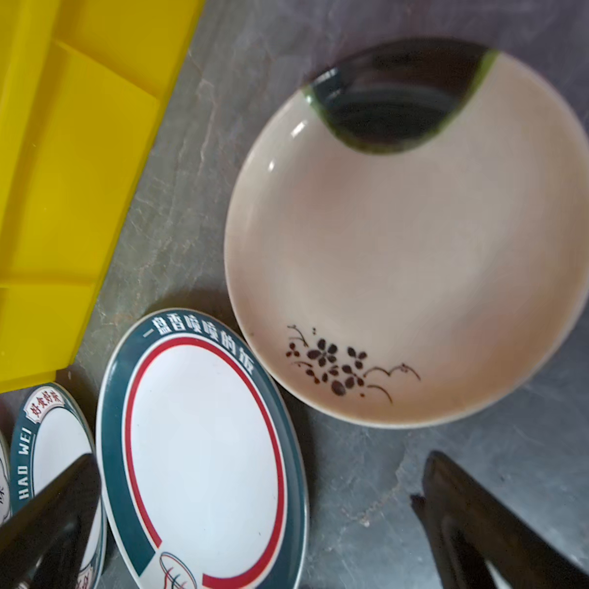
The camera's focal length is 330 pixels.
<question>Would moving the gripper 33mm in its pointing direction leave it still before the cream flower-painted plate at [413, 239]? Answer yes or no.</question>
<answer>Yes.</answer>
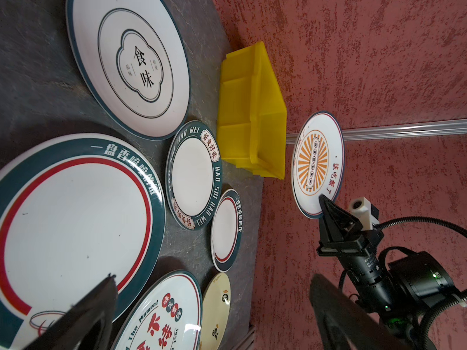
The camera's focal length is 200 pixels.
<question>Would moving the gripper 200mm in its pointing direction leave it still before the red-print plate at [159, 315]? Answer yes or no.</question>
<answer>No.</answer>
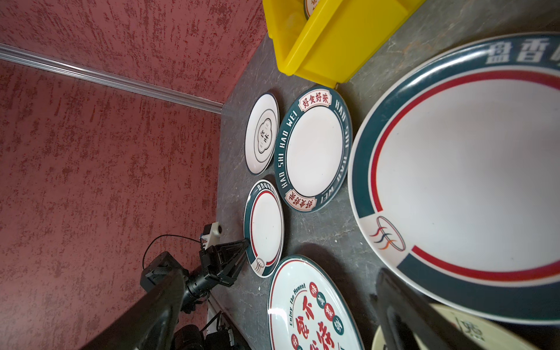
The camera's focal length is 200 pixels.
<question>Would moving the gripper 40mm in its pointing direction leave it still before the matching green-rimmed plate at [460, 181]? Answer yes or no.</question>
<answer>Yes.</answer>
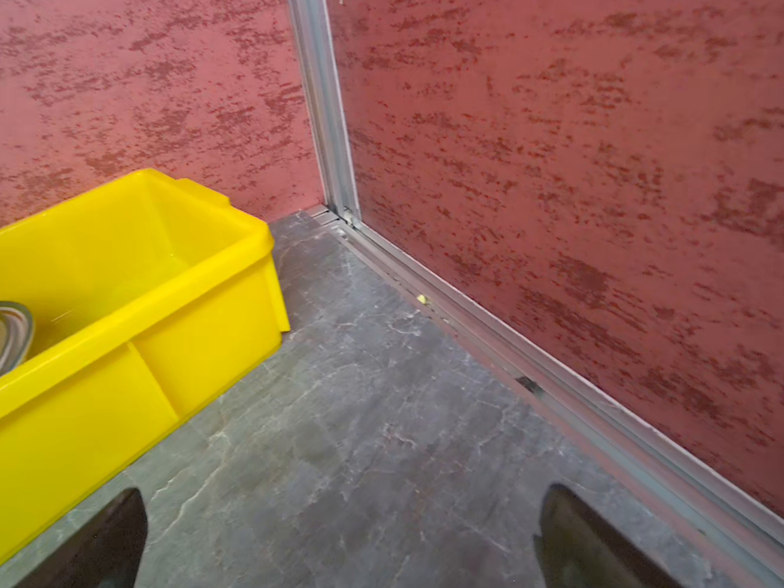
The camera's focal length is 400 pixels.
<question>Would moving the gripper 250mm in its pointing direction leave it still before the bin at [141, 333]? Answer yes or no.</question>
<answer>No.</answer>
